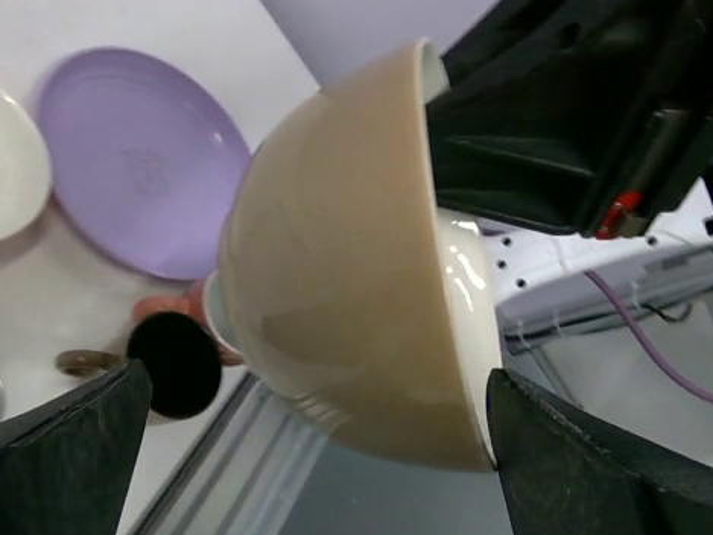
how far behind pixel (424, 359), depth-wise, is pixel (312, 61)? 63.7 centimetres.
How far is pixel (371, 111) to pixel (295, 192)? 2.3 centimetres.
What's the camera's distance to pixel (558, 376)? 96.5 centimetres.
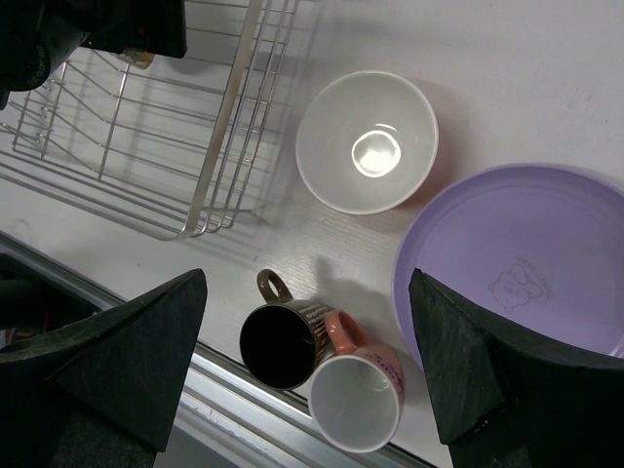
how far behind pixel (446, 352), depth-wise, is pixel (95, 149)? 38.5 centimetres.
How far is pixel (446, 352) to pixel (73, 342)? 9.0 centimetres.
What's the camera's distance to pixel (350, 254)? 36.8 centimetres.
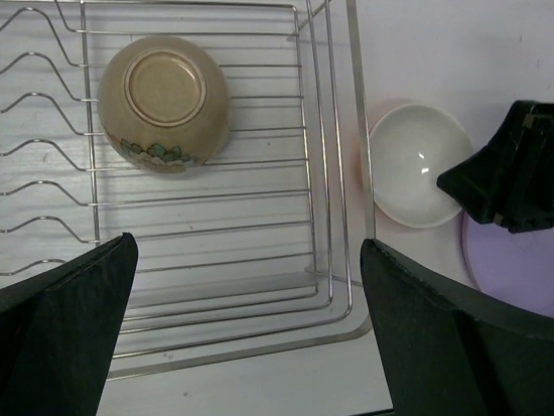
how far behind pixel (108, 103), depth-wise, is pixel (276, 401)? 11.0 centimetres.
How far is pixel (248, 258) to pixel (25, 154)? 22.4 centimetres.
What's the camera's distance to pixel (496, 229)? 45.2 centimetres.
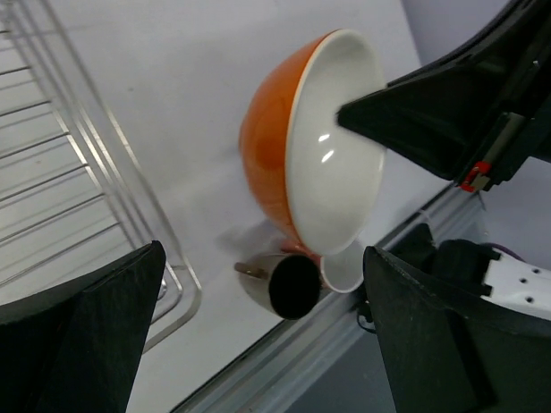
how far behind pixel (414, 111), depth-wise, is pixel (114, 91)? 14.5 centimetres.
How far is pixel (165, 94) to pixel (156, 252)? 28.2 centimetres.
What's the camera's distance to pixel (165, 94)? 37.7 centimetres.
